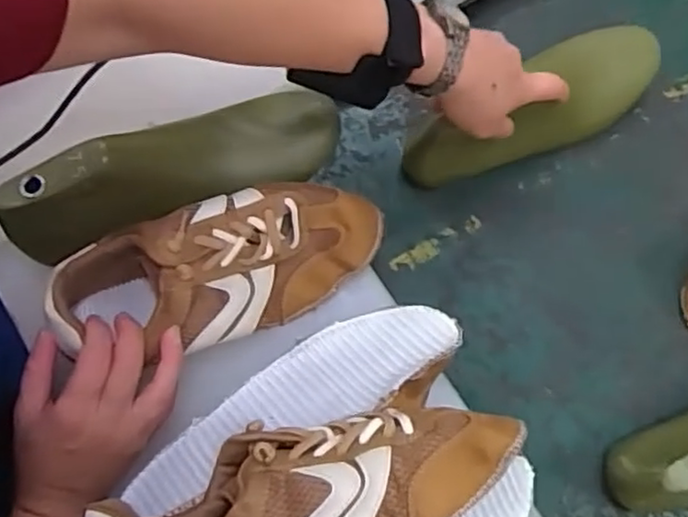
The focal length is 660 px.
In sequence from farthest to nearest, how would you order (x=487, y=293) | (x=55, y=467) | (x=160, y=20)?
(x=487, y=293) > (x=55, y=467) > (x=160, y=20)

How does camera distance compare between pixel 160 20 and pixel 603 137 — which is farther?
pixel 603 137

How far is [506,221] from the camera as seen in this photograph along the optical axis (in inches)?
22.33

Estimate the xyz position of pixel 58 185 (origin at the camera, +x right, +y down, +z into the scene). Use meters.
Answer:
(-0.182, -0.047, 0.421)

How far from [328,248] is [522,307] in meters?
0.178

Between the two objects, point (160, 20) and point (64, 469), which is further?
point (64, 469)

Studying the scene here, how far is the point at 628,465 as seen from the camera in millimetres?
475

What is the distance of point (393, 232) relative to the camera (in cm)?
55.9

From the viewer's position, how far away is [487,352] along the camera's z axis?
532 mm

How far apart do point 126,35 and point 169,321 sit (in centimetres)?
18.4

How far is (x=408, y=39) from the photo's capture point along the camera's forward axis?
38.7 centimetres

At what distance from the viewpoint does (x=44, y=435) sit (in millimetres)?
411

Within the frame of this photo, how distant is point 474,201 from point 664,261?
0.556ft

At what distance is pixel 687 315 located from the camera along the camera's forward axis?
543mm

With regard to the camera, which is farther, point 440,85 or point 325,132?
point 325,132

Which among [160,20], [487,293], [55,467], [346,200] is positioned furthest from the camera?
[487,293]

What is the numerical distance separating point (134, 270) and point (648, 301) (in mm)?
416

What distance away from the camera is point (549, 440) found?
1.674ft

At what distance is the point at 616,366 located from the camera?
538 millimetres

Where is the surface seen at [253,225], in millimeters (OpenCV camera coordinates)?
(-61, -22, 449)

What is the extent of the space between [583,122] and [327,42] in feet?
0.973

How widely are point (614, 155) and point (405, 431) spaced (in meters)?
0.358

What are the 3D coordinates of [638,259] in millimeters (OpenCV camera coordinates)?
(252, 1, 564)
